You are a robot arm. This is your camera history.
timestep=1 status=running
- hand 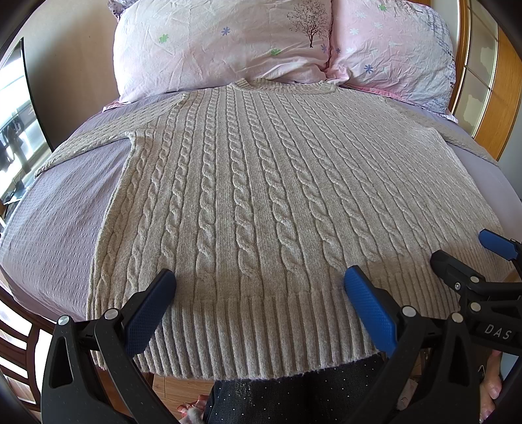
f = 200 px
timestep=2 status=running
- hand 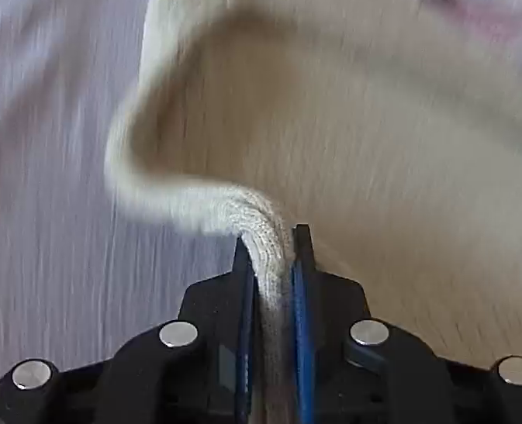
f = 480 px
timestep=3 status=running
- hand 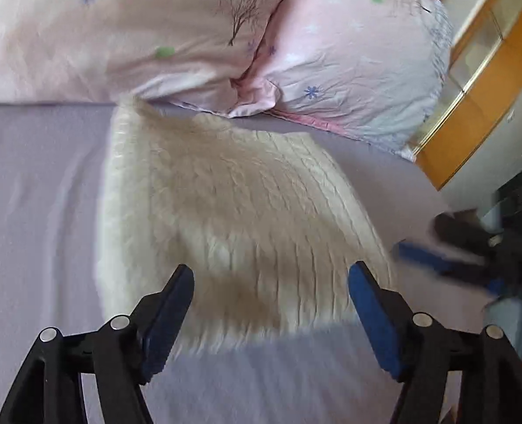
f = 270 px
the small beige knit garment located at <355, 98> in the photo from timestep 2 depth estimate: 285 mm
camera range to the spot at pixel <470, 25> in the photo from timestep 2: 565 mm
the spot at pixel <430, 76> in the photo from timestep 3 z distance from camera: 401 mm
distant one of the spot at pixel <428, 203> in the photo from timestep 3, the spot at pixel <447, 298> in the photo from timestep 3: The spot at pixel <428, 203> in the photo from timestep 3
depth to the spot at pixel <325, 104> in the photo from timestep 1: 276 mm
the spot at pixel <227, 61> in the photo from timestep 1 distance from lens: 321 mm
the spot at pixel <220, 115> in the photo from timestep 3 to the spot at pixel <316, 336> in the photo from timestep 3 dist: 287 mm
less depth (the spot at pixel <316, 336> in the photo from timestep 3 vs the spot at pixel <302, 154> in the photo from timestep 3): The spot at pixel <316, 336> in the photo from timestep 3
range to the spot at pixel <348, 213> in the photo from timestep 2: 226 mm
